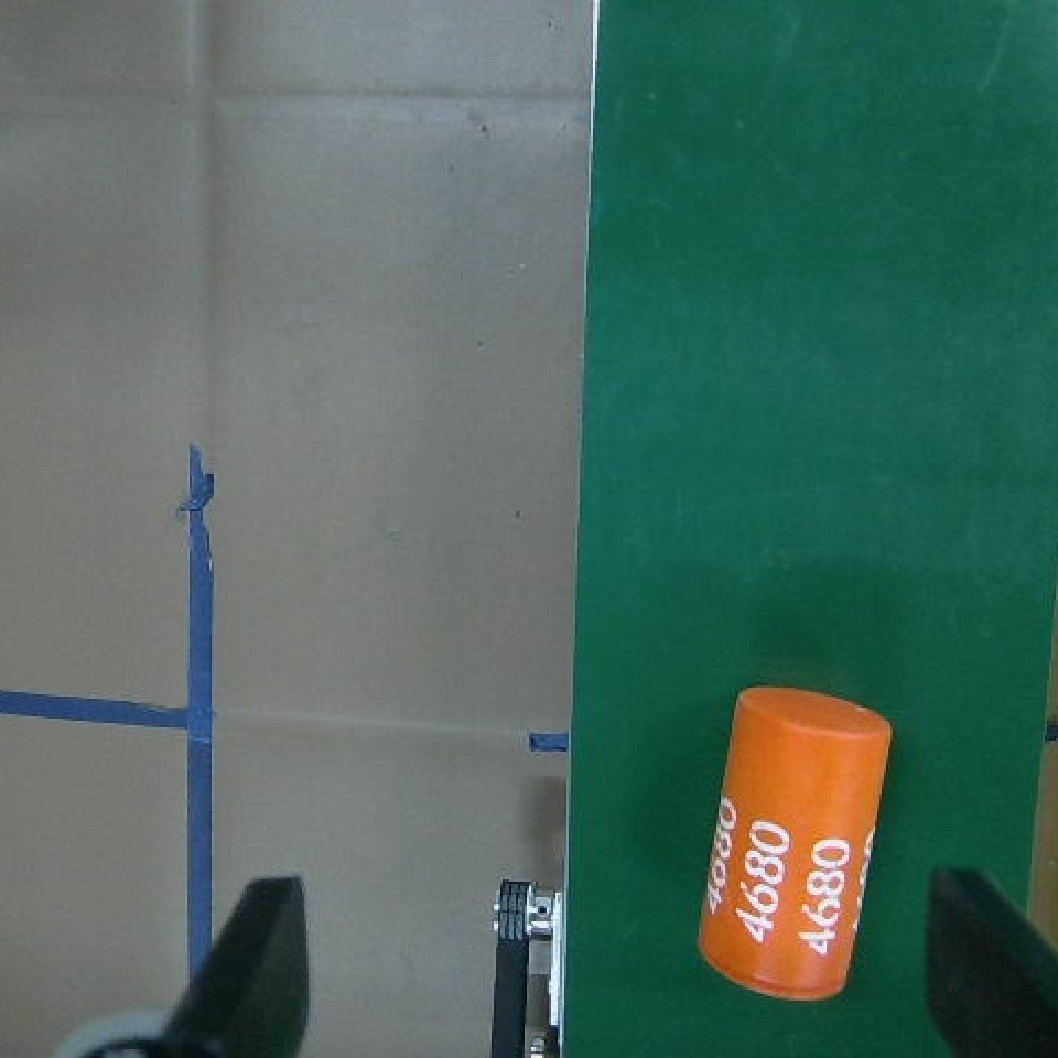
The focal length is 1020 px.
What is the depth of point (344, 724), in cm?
41.7
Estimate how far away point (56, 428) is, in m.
0.417
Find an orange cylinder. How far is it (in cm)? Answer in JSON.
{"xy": [799, 810], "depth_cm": 29.2}
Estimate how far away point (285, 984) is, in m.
0.134
